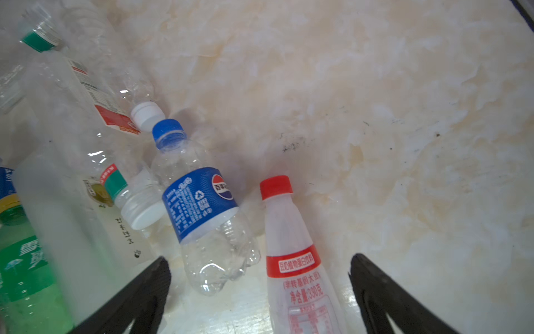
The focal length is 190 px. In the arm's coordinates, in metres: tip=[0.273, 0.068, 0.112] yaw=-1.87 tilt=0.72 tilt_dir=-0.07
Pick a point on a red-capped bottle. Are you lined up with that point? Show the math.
Red-capped bottle: at (289, 231)
Going straight down, the gripper lands at: (273, 241)
Error right in the image ≈ 0.014 m
Error up in the image ≈ 0.008 m
Image right, in the arm's axes = (cos(yaw), sin(yaw)) = (cos(-1.87), sin(-1.87)) = (-0.295, -0.956)
Image up, in the arm's axes = (-sin(yaw), cos(yaw)) = (0.956, -0.295)
Move = error right × image right + error up × image up = 0.014 × (-0.295, -0.956) + 0.008 × (0.956, -0.295) = (0.004, -0.016) m
Target = tip + move = (0.273, 0.068) + (0.004, -0.016) = (0.277, 0.052) m
Length of the move = √(0.004² + (-0.016)²) = 0.016 m
Lined up (within 0.02 m)? 0.016 < 0.02, so yes
